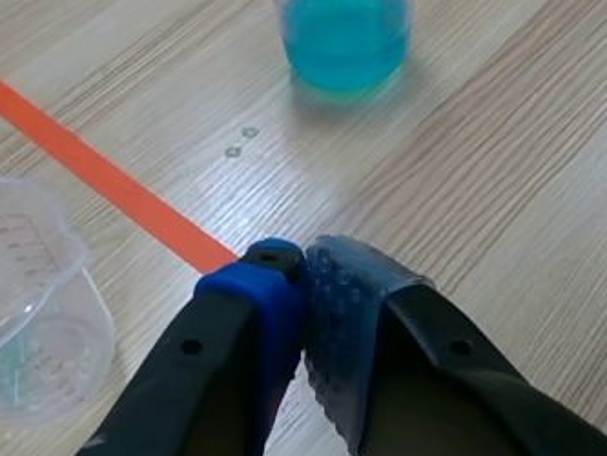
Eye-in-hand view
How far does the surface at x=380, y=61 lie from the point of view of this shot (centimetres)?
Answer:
About 42.5 centimetres from the camera.
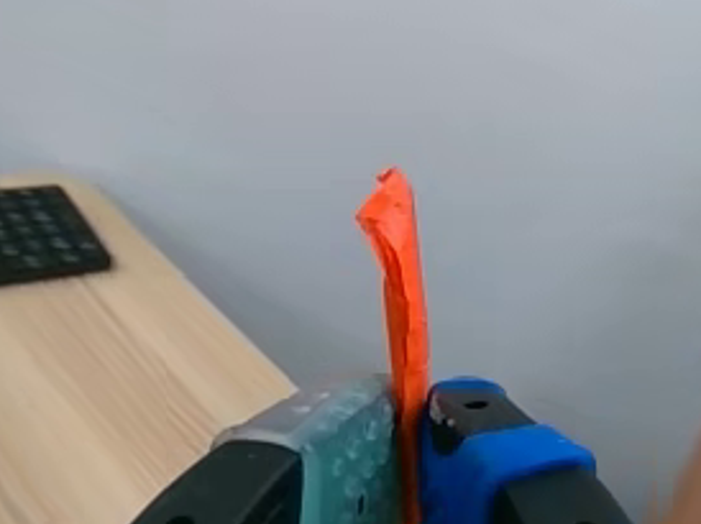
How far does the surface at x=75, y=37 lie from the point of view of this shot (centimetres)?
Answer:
About 89.8 centimetres from the camera.
